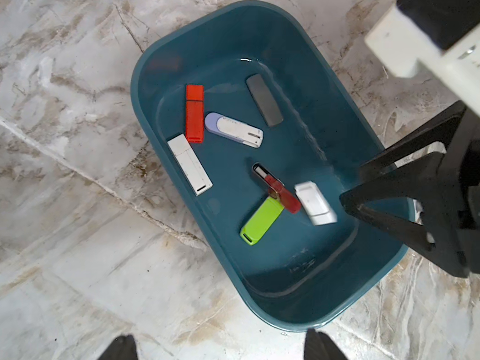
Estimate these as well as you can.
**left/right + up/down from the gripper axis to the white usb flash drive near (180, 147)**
left 40 millimeters, down 24 millimeters

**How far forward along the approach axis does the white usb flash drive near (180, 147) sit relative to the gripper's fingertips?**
approximately 205 millimeters

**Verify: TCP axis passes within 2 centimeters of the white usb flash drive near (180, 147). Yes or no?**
no

